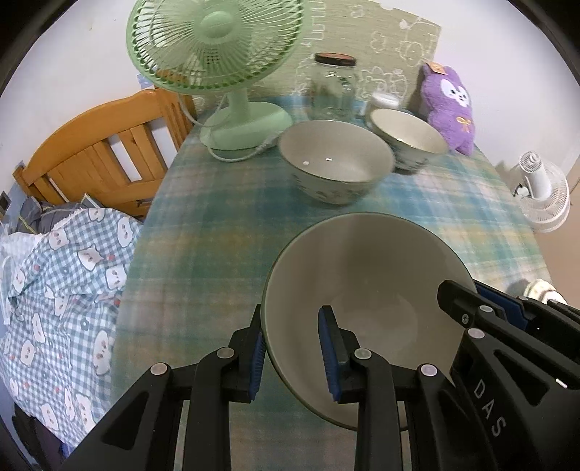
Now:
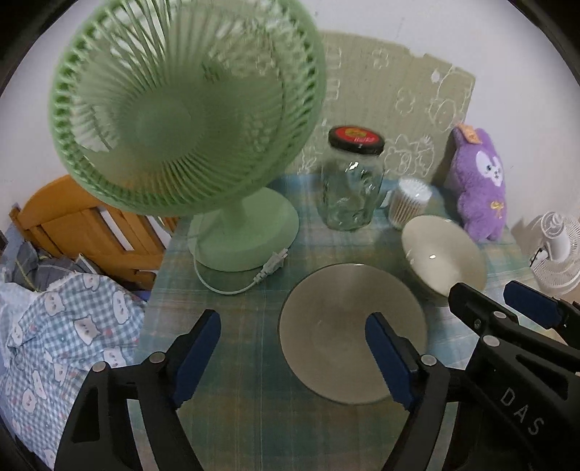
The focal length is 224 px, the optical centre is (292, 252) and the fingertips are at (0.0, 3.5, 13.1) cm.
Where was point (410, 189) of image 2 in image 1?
[382, 97]
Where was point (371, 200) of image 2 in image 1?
[347, 100]
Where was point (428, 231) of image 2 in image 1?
[396, 120]
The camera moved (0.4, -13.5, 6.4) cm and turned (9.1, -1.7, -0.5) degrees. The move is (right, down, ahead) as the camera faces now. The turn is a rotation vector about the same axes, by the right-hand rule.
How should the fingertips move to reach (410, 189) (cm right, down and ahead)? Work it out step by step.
Match in image 1: (382, 97)
Lens distortion: too large to triangulate
Depth by eye ≈ 27.8 cm
Right of the camera ≈ 16.7 cm
Down from the camera ≈ -8.9 cm
From the fingertips = (right, down, depth) - fingertips = (16.7, -8.9, 27.8) - (0.0, 3.5, 13.1) = (16.7, -12.4, 14.7) cm
Between the fingers? no
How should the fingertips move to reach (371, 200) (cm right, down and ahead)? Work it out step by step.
Match in image 1: (347, 100)
Lens distortion: too large to triangulate
Depth by eye ≈ 27.0 cm
Right of the camera ≈ 10.1 cm
Down from the camera ≈ -6.7 cm
From the fingertips = (right, down, depth) - fingertips = (10.1, -6.7, 27.0) - (0.0, 3.5, 13.1) = (10.1, -10.2, 13.9) cm
Between the fingers? no
